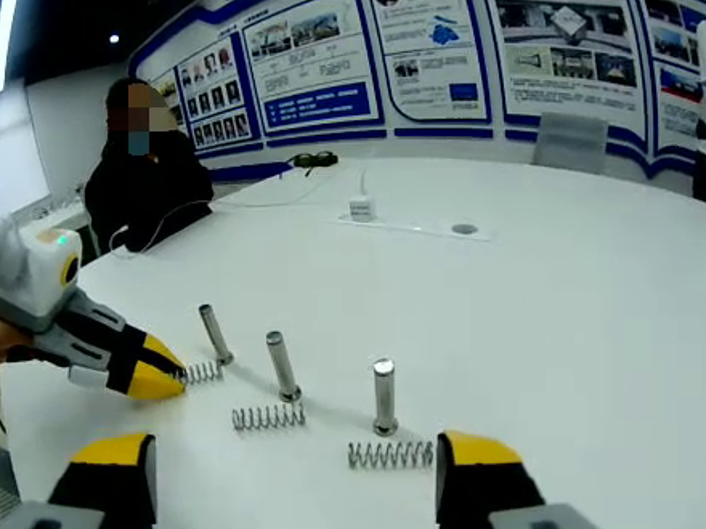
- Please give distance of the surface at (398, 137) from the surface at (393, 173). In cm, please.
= 154
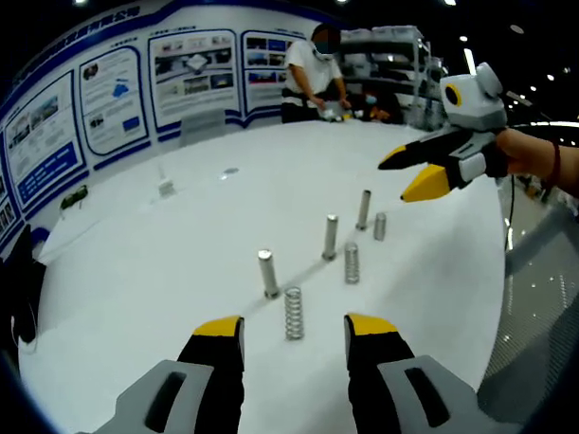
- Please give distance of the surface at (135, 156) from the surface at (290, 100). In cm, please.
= 159
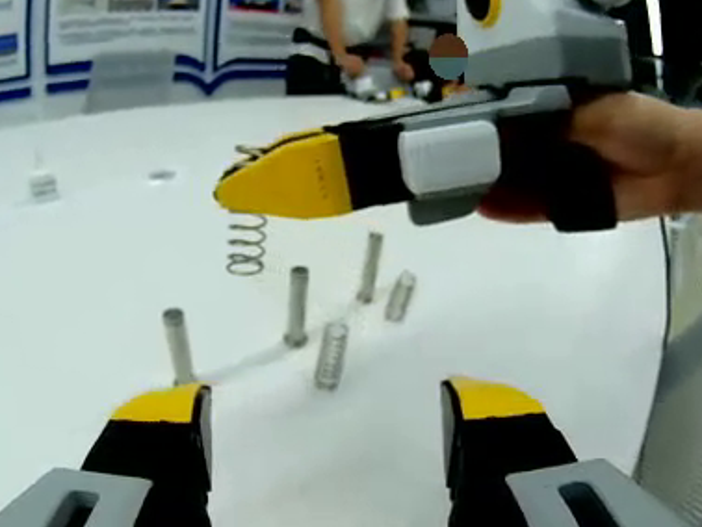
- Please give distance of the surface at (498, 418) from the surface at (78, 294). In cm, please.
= 31
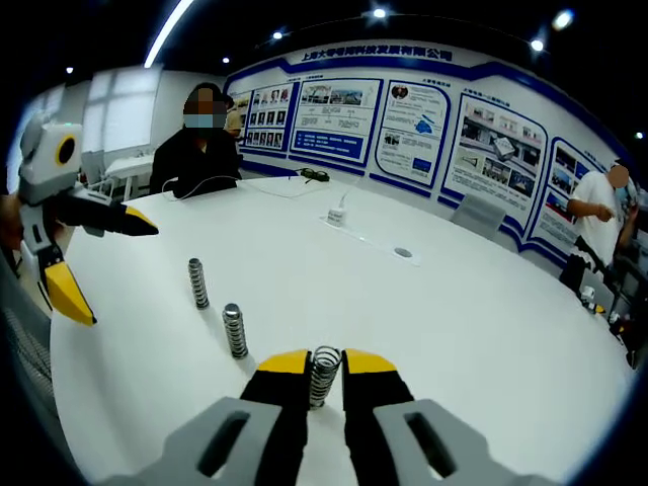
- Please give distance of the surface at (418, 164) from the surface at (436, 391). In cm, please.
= 211
